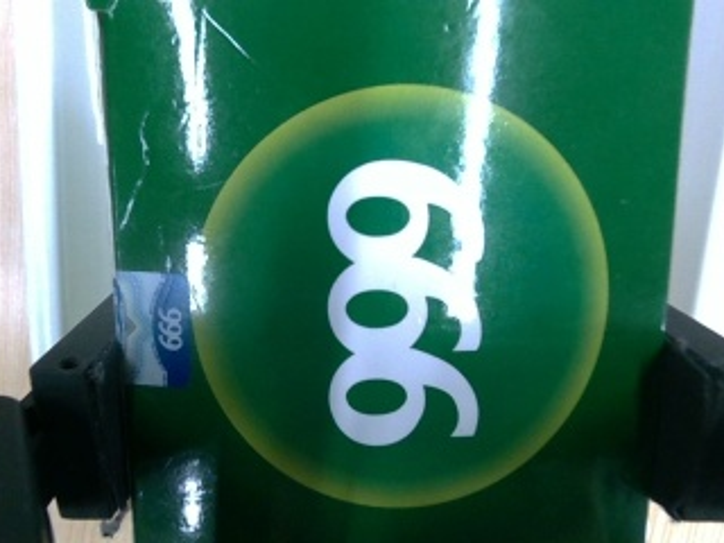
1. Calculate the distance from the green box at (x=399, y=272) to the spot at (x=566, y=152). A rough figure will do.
~3 centimetres
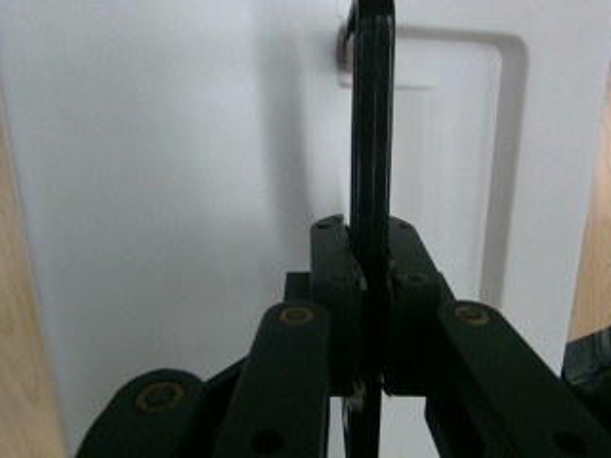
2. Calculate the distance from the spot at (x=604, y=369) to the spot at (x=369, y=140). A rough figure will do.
~146 centimetres
